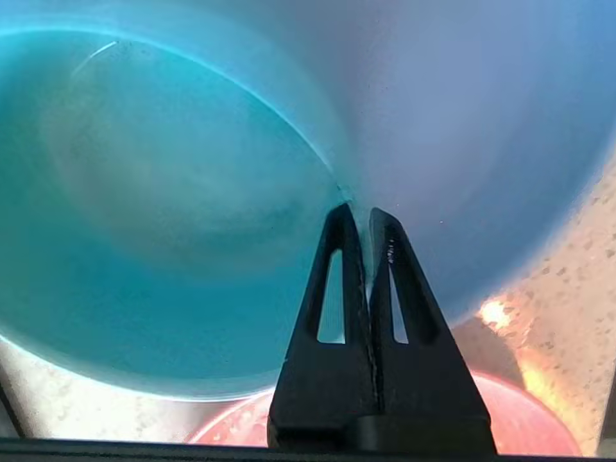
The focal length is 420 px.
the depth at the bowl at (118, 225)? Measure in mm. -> 159
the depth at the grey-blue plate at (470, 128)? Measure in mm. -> 148
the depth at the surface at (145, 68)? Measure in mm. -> 138
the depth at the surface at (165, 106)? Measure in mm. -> 144
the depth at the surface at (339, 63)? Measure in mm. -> 138
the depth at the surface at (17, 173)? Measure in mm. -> 138
